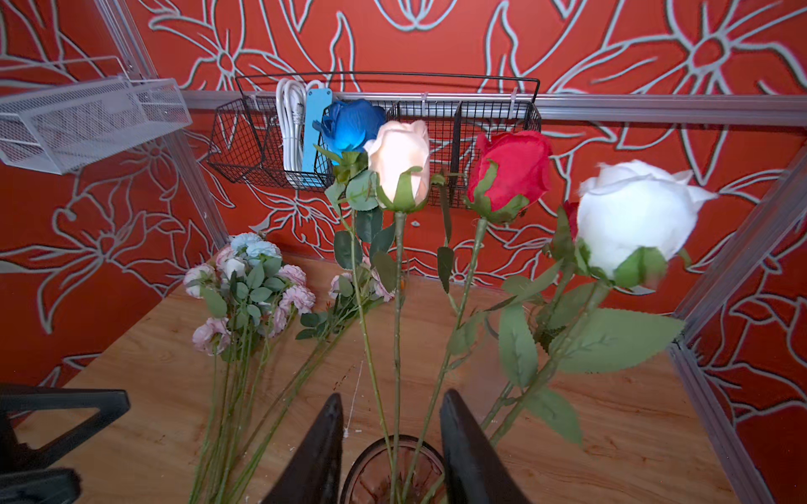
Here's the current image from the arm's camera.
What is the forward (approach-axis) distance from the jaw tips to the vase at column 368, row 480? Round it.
7 cm
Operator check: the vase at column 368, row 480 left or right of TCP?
Left
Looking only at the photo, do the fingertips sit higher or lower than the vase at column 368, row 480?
Higher
